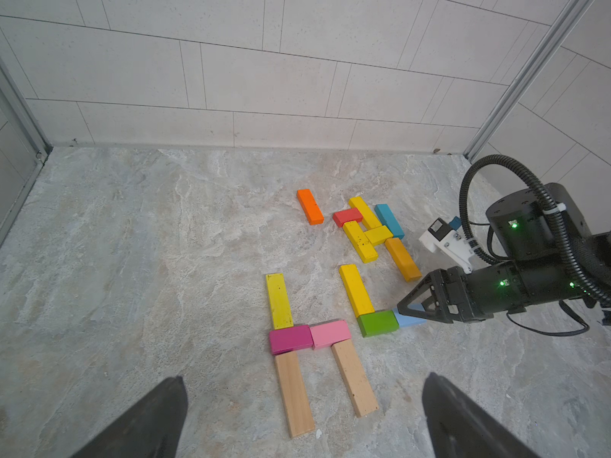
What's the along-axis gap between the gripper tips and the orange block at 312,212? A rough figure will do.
about 42 centimetres
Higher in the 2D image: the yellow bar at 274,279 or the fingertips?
the yellow bar at 274,279
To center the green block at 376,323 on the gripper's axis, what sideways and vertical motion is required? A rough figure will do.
right by 11 centimetres and down by 20 centimetres
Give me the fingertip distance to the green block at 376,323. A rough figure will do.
about 33 centimetres
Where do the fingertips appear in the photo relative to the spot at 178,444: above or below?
above
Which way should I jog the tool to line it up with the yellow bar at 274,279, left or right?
left
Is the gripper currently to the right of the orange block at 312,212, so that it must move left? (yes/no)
no
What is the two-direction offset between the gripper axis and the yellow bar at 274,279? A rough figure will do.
left by 5 centimetres and down by 15 centimetres
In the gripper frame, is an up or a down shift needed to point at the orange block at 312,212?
down
